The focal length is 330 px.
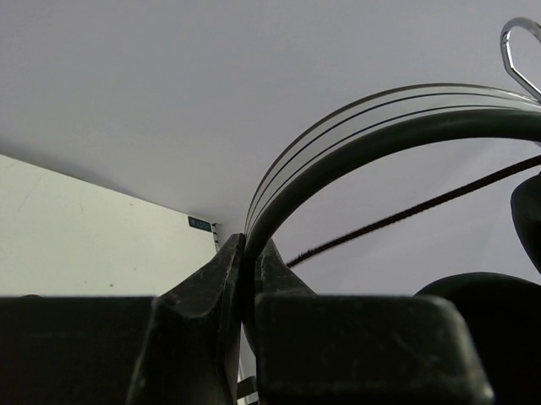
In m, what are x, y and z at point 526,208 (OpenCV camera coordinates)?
(0.110, 0.001, 0.137)

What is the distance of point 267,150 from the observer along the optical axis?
0.76 metres

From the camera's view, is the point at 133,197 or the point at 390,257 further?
the point at 390,257

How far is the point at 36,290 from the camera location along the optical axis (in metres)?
0.53

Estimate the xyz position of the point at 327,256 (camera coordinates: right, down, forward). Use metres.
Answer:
(0.180, 0.146, 0.944)

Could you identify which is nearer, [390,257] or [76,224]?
[76,224]

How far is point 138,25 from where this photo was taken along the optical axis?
41.7 centimetres

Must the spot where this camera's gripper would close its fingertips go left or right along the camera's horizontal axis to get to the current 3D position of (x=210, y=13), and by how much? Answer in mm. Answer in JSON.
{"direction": "left", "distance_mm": 65}

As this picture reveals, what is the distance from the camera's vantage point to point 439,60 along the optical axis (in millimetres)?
615

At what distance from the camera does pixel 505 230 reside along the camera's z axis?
0.75 metres

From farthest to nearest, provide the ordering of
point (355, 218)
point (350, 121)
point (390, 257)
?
point (355, 218), point (390, 257), point (350, 121)

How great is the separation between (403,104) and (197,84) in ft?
1.60

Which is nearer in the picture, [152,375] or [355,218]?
[152,375]

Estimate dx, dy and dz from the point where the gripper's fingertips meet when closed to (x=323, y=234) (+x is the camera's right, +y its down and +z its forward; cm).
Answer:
(17.7, 6.6, 81.5)

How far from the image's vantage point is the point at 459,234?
2.621ft

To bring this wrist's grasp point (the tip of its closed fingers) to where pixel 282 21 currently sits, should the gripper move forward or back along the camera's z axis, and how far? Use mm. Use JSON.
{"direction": "forward", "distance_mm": 316}

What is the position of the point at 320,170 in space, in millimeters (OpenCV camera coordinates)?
(16, -10, 97)

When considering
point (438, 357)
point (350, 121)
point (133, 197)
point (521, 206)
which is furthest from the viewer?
point (133, 197)

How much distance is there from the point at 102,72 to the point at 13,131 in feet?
0.66

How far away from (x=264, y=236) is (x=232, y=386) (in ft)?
0.15

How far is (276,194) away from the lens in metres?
0.11

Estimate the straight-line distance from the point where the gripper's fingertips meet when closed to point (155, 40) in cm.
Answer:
40.4

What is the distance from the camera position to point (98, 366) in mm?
30

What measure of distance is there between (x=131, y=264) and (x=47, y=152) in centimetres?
27.6

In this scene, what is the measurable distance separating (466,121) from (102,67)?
1.641 ft

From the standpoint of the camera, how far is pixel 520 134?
88mm

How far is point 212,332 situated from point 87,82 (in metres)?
0.53
